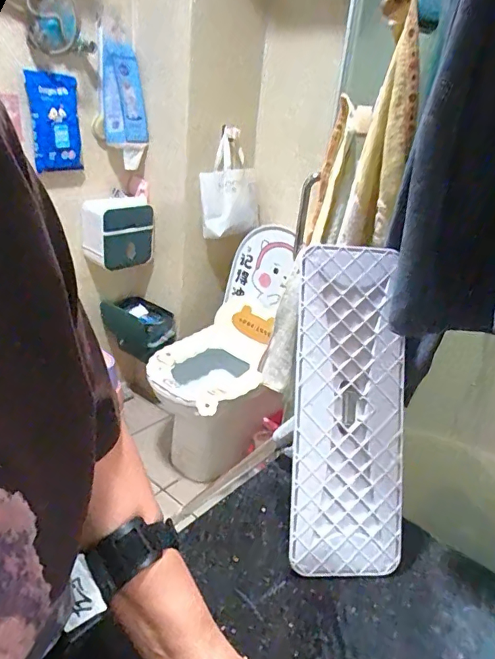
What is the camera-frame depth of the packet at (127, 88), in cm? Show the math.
Edge pixels: (104, 29), (116, 147)
Physical span across the line of sight: about 38.5 cm
Apparent span = sqrt((116 - 104)^2 + (147 - 29)^2) = 119 px
Focal length: about 480 px
Depth = focal length * physical span / apparent span = 480 * 38.5 / 119 = 155.3 cm
